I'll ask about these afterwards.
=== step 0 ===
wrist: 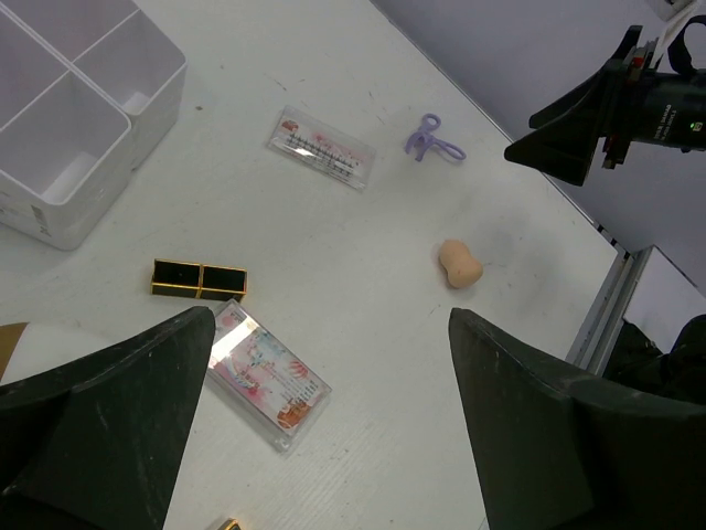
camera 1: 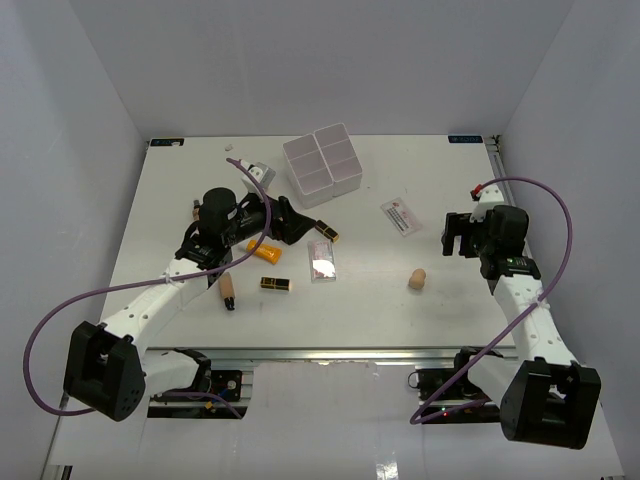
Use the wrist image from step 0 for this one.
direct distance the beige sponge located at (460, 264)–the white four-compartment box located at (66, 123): 381 mm
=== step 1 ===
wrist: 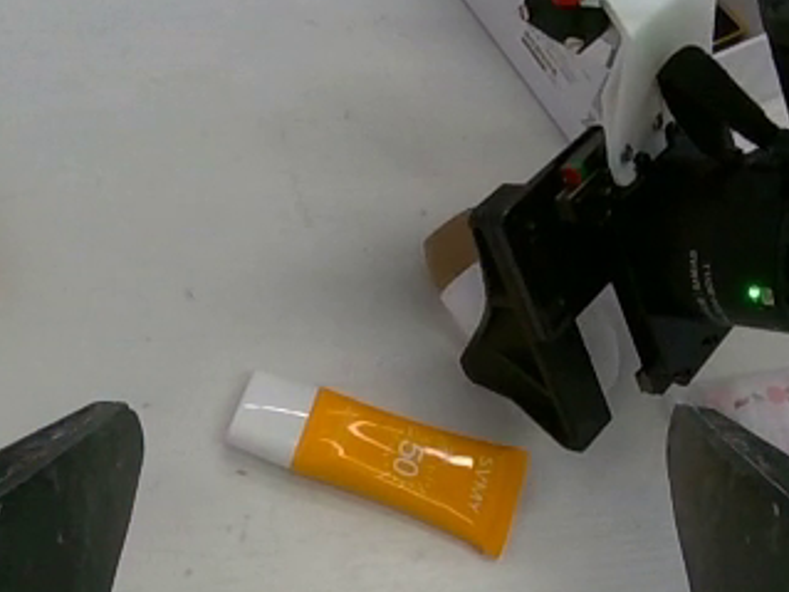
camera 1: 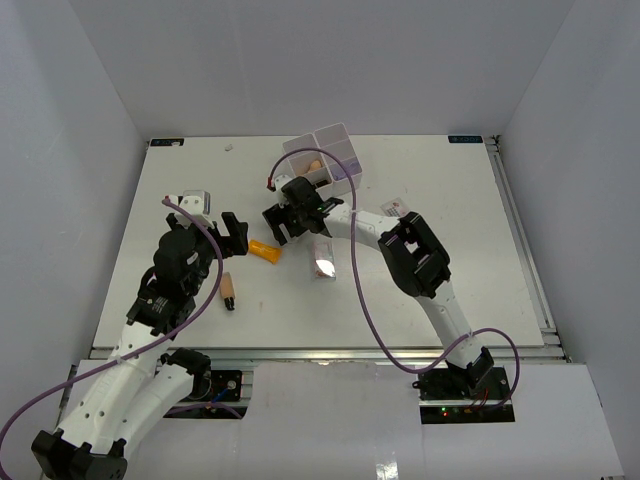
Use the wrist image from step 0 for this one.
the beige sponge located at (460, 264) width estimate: 36 mm
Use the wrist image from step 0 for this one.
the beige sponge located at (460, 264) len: 54 mm
